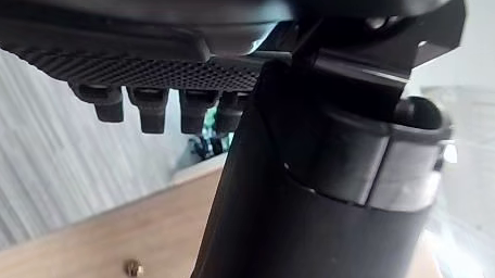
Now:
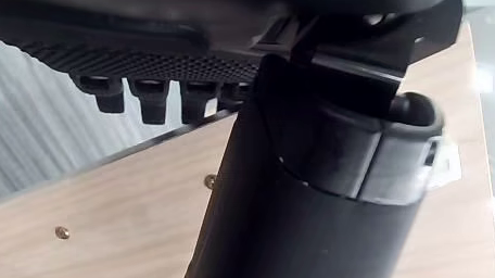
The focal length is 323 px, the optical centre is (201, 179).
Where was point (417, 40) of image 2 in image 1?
on the gripper
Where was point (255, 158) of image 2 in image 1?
on the gripper
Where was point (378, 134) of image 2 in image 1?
on the gripper
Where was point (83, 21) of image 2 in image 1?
on the gripper
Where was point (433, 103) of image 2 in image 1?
on the gripper
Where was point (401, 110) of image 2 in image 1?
on the gripper
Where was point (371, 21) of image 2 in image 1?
on the gripper
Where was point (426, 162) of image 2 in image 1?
on the gripper
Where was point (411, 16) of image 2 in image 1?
on the gripper
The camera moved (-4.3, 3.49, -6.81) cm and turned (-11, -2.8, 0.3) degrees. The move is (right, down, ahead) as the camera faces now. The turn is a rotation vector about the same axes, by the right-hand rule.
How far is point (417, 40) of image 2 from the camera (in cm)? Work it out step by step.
Same point in image 1: it moves with the camera, so can't triangulate
Depth ≈ 5.0 cm
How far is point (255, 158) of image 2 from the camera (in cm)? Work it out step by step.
Same point in image 1: it moves with the camera, so can't triangulate
Depth ≈ 4.6 cm
